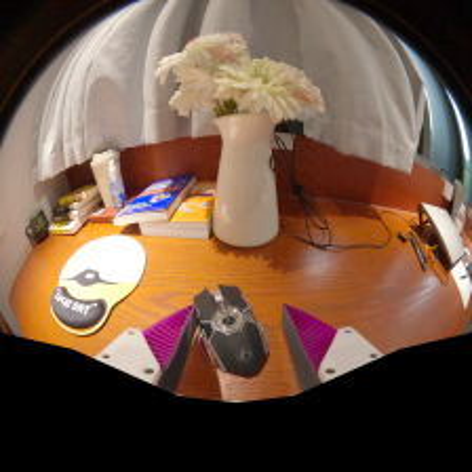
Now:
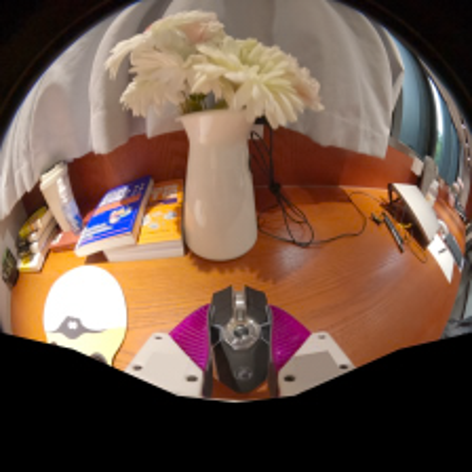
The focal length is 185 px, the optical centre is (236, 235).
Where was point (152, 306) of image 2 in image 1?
[167, 272]
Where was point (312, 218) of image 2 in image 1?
[336, 226]
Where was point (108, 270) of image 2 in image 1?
[139, 241]
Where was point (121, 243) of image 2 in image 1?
[155, 218]
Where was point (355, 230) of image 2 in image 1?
[377, 243]
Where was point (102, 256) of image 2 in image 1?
[136, 228]
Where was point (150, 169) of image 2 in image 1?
[194, 168]
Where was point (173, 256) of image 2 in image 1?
[199, 237]
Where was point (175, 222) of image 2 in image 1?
[206, 210]
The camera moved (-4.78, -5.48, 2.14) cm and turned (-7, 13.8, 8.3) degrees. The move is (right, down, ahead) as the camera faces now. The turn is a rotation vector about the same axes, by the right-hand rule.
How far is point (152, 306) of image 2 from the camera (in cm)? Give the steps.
Same point in image 1: (167, 272)
Lens distortion: too large to triangulate
Depth by eye: about 23.0 cm
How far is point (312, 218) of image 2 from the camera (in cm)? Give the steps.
Same point in image 1: (336, 226)
Lens distortion: too large to triangulate
Depth by eye: about 39.6 cm
